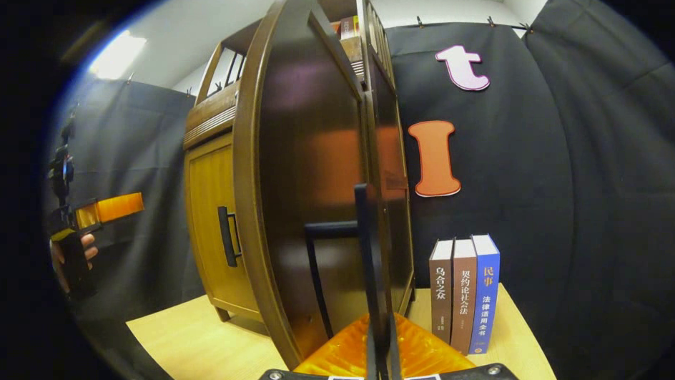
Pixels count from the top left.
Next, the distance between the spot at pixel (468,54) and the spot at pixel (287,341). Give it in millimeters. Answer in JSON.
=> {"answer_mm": 870}
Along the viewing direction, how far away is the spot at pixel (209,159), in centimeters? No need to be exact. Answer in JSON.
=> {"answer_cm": 43}
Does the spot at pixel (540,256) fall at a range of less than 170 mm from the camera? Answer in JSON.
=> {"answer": false}
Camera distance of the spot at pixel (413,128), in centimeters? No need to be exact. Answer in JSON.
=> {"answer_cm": 58}
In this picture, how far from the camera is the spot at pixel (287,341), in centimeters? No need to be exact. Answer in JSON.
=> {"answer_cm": 9}
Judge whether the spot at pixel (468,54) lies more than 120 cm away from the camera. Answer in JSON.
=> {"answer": false}
